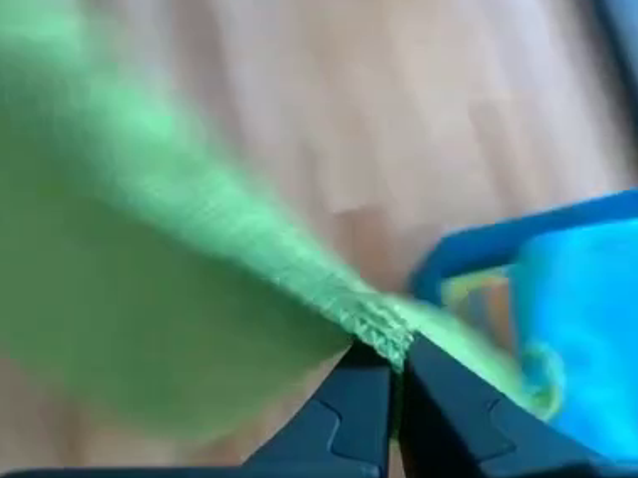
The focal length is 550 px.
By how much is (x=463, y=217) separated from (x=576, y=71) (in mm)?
192

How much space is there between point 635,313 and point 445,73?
0.233 metres

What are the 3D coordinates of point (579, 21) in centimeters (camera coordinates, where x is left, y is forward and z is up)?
(-23.9, 49.6, 20.0)

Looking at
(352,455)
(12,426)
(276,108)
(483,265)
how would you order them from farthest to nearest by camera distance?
1. (276,108)
2. (483,265)
3. (12,426)
4. (352,455)

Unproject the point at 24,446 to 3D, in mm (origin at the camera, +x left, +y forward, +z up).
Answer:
(158, 292, -112)

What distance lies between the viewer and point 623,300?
316 mm

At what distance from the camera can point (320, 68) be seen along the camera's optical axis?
0.410 meters

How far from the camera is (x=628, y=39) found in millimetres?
508

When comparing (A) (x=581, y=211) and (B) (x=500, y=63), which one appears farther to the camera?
(B) (x=500, y=63)

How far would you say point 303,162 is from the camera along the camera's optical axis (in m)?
0.385

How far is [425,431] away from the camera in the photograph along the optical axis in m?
0.077

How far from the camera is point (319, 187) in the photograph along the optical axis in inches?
15.03

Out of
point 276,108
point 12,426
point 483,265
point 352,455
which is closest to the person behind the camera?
point 352,455

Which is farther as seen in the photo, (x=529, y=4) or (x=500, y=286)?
(x=529, y=4)

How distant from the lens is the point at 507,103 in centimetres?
44.7

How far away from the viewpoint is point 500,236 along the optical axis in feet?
1.142

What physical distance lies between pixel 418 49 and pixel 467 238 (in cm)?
17.7

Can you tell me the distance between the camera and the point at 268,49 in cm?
40.2

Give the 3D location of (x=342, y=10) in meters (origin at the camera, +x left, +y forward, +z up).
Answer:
(-0.019, 0.430, 0.177)

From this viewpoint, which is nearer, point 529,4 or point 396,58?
point 396,58

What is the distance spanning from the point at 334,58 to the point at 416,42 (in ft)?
0.244

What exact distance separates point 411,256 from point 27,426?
257 mm

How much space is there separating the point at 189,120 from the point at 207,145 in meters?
0.021
